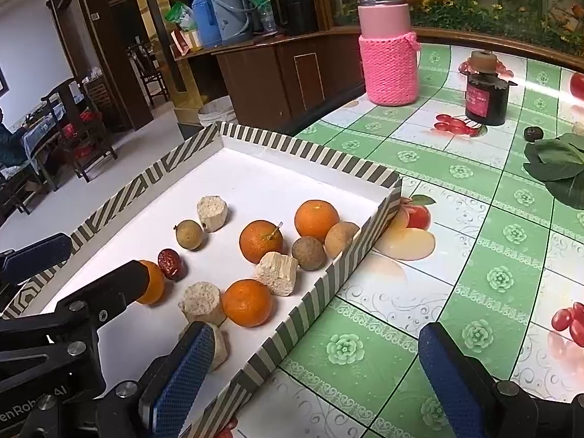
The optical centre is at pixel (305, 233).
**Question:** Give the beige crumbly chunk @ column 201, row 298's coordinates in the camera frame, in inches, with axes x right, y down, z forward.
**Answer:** (-2.9, 1.5, 7.5)

